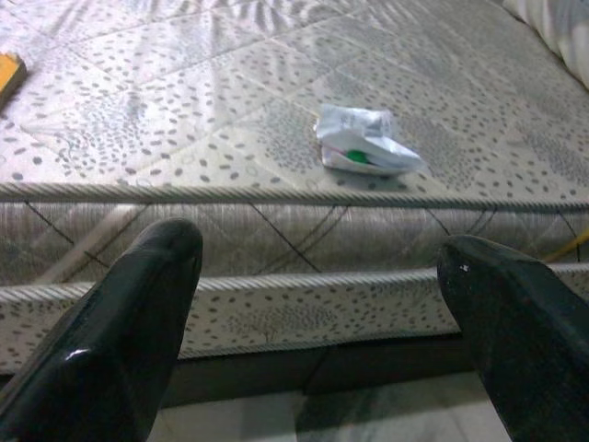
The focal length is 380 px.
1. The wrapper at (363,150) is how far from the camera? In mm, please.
292 millimetres, roughly.
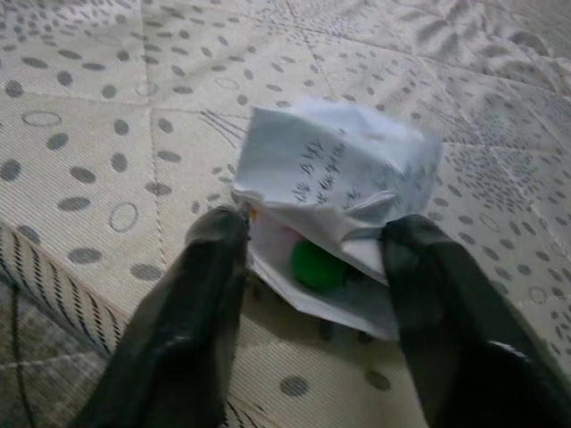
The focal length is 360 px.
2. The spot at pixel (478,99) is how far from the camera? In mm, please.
275 millimetres, roughly.
